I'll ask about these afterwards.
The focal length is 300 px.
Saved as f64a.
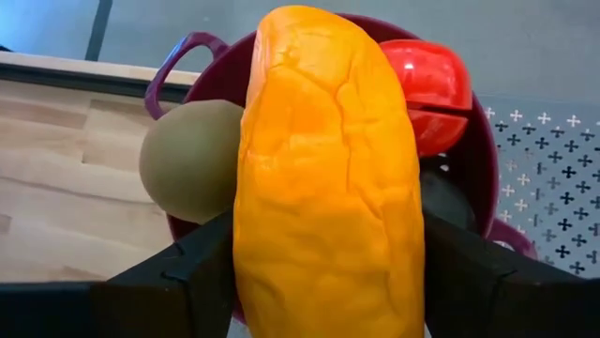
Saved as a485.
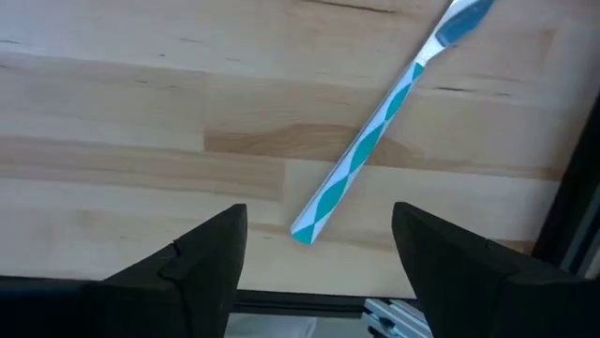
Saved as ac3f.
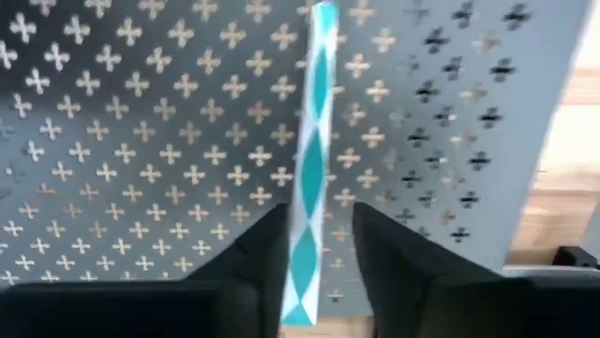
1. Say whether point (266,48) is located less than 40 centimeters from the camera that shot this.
yes
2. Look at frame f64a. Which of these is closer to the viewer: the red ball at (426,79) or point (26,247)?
Going with the red ball at (426,79).
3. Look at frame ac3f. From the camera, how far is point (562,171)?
It's about 25.7 centimeters away.
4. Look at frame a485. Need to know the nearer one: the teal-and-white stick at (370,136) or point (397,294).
That's the teal-and-white stick at (370,136).
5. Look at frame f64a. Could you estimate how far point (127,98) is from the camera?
The depth is 39.9 centimeters.
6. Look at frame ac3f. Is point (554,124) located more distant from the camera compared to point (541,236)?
no
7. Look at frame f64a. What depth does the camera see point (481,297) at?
Roughly 6.4 centimeters from the viewpoint.
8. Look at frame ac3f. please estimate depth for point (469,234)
About 24.8 centimeters from the camera.
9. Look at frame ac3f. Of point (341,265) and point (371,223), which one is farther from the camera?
That's point (341,265).
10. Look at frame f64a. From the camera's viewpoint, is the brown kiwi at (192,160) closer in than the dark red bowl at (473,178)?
yes
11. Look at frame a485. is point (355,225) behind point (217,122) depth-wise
yes
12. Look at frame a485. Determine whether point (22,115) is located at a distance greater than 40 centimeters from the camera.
no
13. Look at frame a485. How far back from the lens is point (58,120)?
Looks like 16.7 centimeters.
